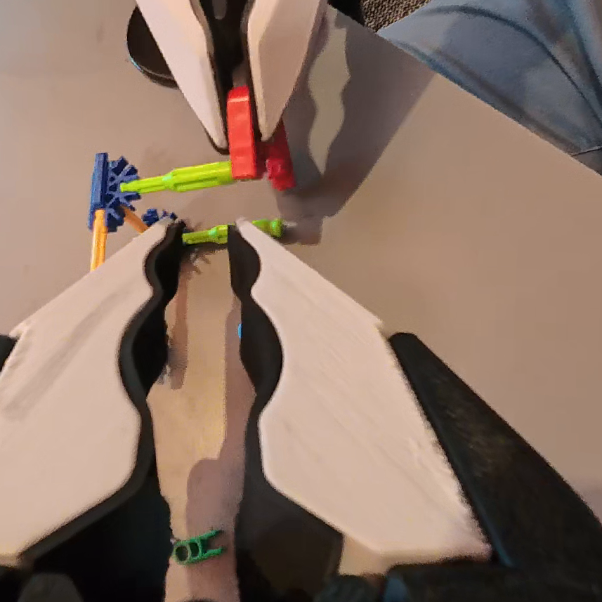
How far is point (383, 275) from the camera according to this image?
0.573ft

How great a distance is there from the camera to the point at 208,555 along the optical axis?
155 mm

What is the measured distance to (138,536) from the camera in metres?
0.071

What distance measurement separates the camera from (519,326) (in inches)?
6.44

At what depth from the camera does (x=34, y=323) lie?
3.59 inches

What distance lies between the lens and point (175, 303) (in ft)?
0.606
